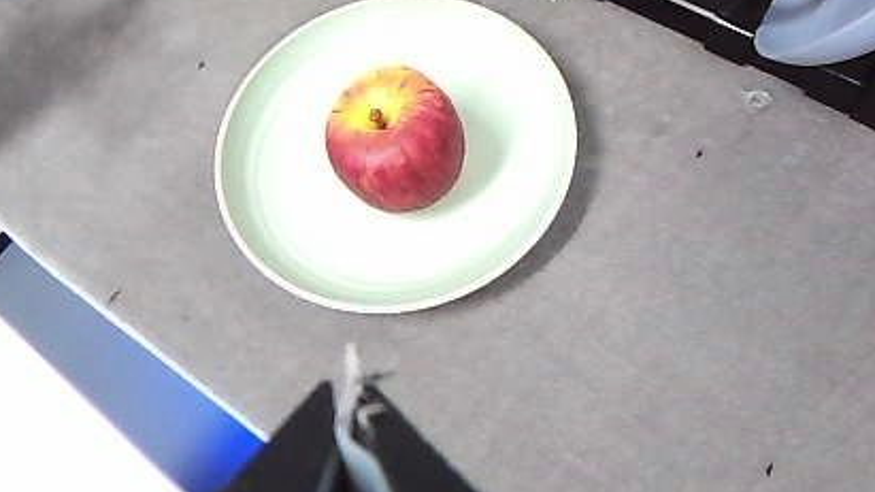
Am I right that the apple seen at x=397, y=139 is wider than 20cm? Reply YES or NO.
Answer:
NO
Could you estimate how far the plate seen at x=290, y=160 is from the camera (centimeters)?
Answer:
55.3cm
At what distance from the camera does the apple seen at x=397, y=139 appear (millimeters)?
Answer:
472mm
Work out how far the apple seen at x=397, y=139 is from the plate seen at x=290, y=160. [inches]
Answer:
3.9in
